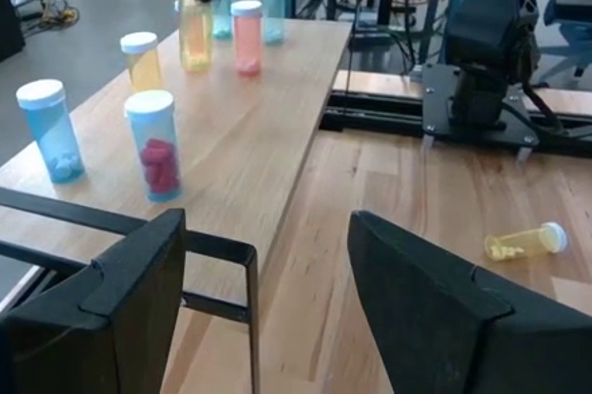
Suppose a laser rangefinder on the camera measures both. Which reflection returns sooner, the blue-filled bottle located at (39, 93) or the yellow bottle located at (189, 12)?
The blue-filled bottle
If a robot told to pick up whichever of the yellow bottle located at (189, 12) or the blue-filled bottle located at (39, 93) is on the left grabbed the wrong one, which did it grab?
The yellow bottle
If the camera pans right, will the yellow bottle located at (189, 12) drift toward the middle of the frame?
No
Ignoring the half of the frame that the blue-filled bottle located at (39, 93) is missing from, which half remains to look at, right or left?
Left
